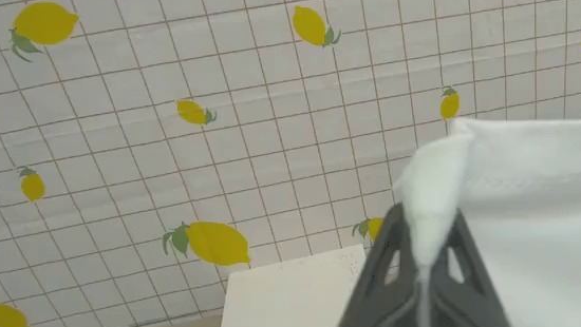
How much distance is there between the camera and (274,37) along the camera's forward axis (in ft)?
2.314

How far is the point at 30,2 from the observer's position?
68.6 centimetres

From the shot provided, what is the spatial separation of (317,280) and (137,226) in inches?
10.71

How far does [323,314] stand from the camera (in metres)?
0.729

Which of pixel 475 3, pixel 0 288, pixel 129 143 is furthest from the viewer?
pixel 0 288

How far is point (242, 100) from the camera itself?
0.740 metres

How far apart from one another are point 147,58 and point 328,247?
0.380 meters

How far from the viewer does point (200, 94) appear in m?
0.735

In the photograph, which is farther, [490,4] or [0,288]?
[0,288]

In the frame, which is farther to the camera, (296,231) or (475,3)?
(296,231)

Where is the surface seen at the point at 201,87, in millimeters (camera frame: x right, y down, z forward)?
(-113, -101, 732)

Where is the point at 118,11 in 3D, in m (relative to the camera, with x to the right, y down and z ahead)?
(-0.202, -0.184, 0.690)

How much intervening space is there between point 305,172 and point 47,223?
1.204 ft

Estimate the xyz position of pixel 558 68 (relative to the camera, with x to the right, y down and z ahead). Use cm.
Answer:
(39.8, -14.7, 72.3)

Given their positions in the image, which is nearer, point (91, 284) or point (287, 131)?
point (287, 131)

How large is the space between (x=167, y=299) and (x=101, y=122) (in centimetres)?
30.2

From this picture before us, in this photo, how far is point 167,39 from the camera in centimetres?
70.5

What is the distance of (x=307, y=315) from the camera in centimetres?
73.6

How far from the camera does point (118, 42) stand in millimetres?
708

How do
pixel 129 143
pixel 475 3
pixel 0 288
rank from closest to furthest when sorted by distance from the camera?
pixel 475 3
pixel 129 143
pixel 0 288

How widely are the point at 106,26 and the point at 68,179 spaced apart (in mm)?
222

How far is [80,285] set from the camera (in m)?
0.862

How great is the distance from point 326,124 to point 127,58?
26.7 centimetres
